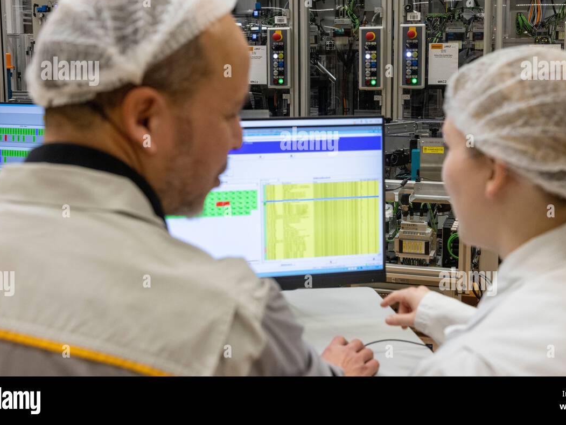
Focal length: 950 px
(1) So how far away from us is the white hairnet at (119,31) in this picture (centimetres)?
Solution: 110 cm
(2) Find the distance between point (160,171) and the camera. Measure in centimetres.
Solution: 114 cm
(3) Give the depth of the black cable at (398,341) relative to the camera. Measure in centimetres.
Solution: 160 cm
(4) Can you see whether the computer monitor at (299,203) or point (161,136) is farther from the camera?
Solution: the computer monitor at (299,203)
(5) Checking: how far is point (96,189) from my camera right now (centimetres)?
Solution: 107 cm
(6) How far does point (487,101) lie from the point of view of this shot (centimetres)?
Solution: 126 cm
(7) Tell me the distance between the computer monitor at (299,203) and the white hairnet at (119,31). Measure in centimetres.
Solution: 64 cm
